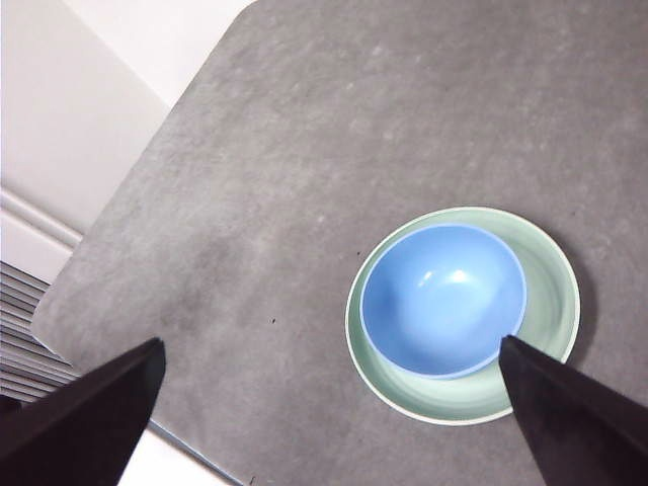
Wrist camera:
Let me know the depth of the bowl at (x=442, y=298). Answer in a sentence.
Along the camera's viewing axis, the bowl at (x=442, y=298) is 421 mm out.

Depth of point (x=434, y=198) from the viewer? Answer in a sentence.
From the viewpoint of this photo, point (x=434, y=198) is 487 mm away.

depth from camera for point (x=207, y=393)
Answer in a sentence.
Point (x=207, y=393) appears at a camera distance of 498 mm.

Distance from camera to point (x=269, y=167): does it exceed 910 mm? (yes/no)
no

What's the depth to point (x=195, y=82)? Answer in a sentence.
The distance between the lens and point (x=195, y=82) is 897 mm.

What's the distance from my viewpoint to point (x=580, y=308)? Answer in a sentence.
The distance from the camera to point (x=580, y=308) is 367 mm.

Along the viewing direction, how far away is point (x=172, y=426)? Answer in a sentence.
The camera depth at point (x=172, y=426) is 498 mm.

